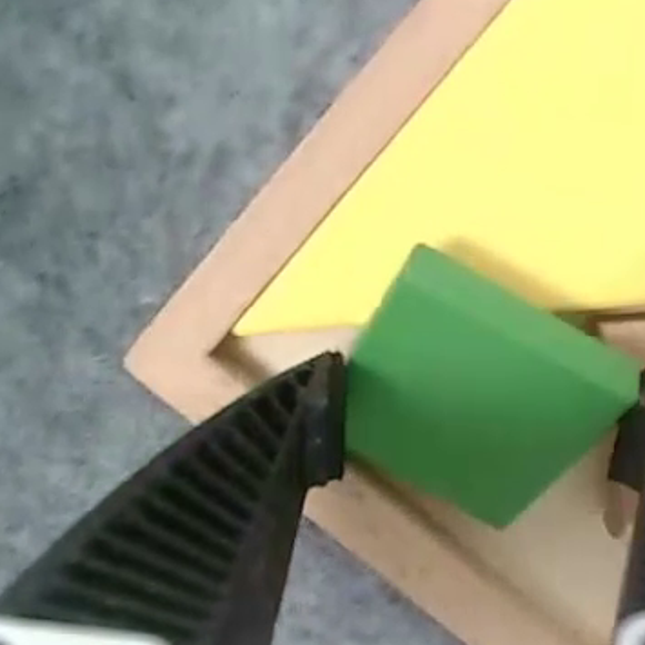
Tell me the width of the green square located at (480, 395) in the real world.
Approximately 3.5 centimeters.

